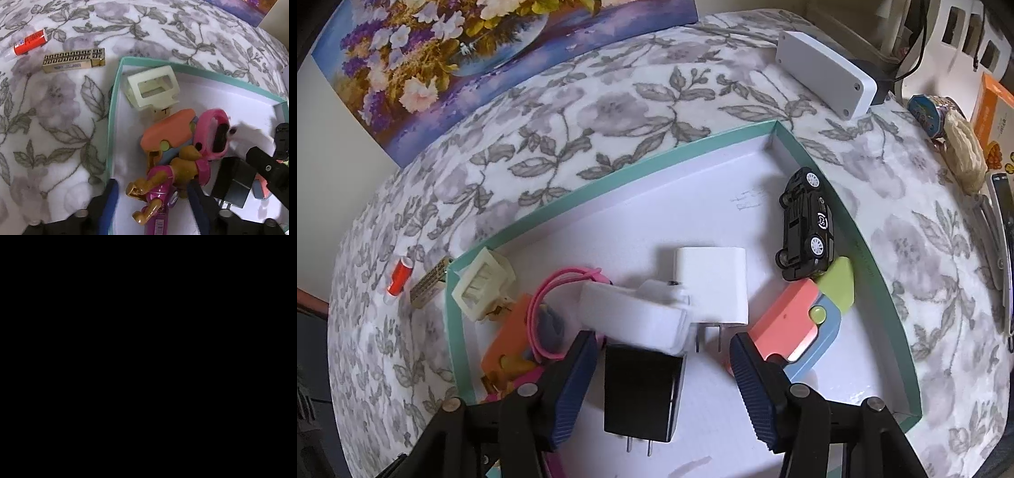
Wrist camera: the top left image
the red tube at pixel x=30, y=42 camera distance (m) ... 0.170
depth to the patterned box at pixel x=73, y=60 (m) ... 0.172
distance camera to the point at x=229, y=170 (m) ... 0.149
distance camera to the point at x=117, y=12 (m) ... 0.227
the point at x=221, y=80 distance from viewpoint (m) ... 0.194
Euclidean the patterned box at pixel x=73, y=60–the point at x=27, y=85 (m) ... 0.070
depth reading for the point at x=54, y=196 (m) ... 0.133
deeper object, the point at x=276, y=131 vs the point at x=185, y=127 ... point at x=276, y=131
